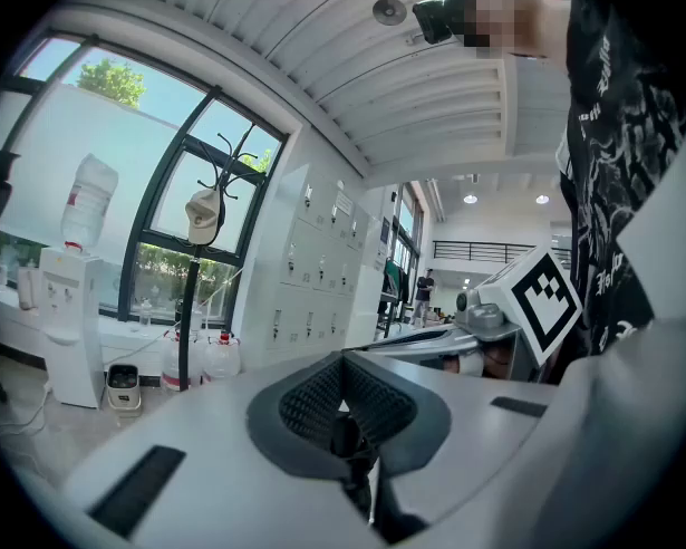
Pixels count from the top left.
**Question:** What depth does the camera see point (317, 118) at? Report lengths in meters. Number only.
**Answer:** 1.44

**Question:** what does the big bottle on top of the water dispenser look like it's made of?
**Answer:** clear plastic

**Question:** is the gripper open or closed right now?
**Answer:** looks partly open

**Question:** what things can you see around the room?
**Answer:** there's a water dispenser, a coat stand with a cap on it, lockers, big windows, a small bin, some water jugs, a black and white square tag and a couple of people.

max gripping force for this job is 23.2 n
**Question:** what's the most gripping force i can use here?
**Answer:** you can use up to 23.2 n of gripping force.

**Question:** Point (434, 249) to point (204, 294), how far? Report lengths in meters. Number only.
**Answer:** 7.90

